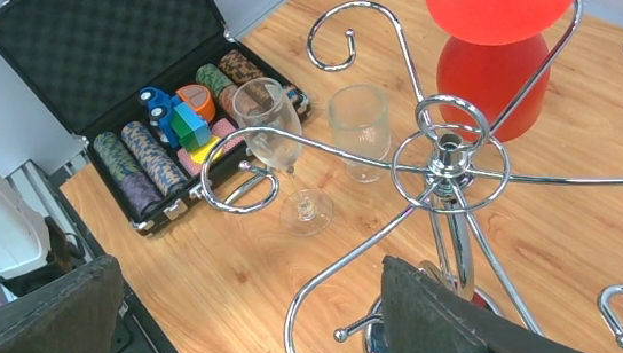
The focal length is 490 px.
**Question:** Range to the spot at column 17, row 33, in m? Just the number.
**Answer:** 0.641

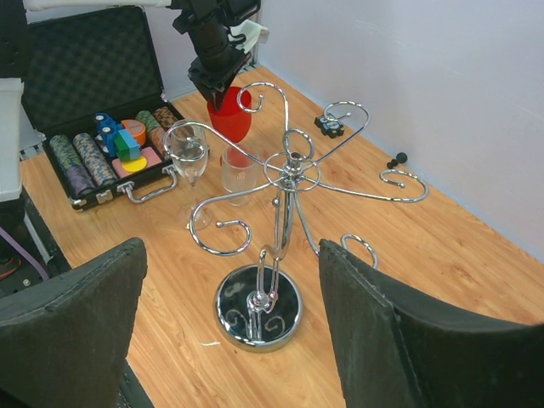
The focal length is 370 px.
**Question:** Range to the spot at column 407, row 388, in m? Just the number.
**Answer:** 0.069

